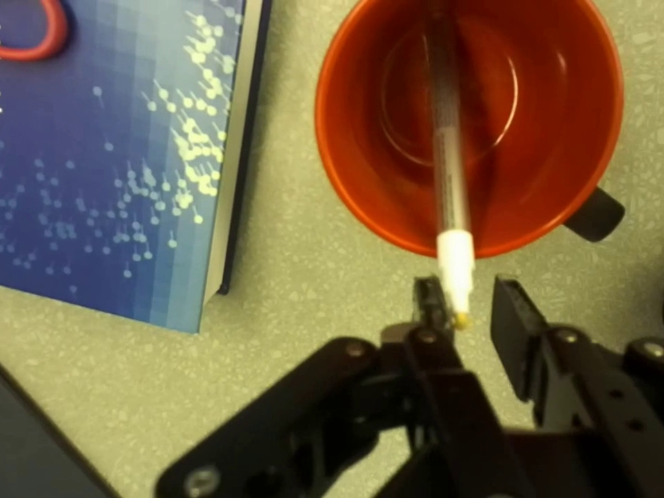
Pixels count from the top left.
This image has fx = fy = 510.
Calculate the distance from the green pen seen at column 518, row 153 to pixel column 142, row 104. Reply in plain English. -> I don't see a green pen.
Estimate how far from the lens pixel column 361, row 142 is. Reply in plain English. -> As far as I can tell, pixel column 361, row 142 is 19.0 centimeters from the camera.
I need to know which of pixel column 456, row 37 and pixel column 563, row 84 is farther from the camera. Reply in plain English. -> Comparing pixel column 456, row 37 with pixel column 563, row 84, the object at greater depth is pixel column 456, row 37.
I'm trying to figure out if the pen seen at column 449, row 172 or pixel column 606, row 287 is closer to the camera. Which? Reply in plain English. -> Between the pen seen at column 449, row 172 and pixel column 606, row 287, the one more in the foreground is the pen seen at column 449, row 172.
